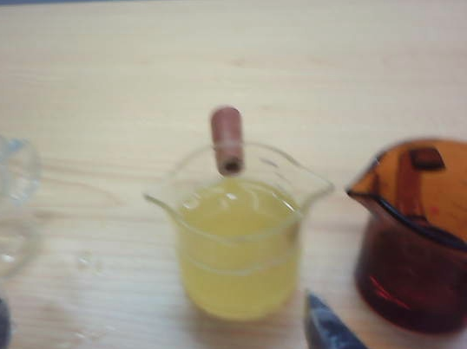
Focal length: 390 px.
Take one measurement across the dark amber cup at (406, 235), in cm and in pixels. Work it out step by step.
True size ≈ 7.8 cm
Endpoints: (406, 140), (406, 329)
Size in pixels = 329 − 140 = 189 px
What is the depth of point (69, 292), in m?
0.19
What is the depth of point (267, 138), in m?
0.28
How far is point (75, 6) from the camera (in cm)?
55.3
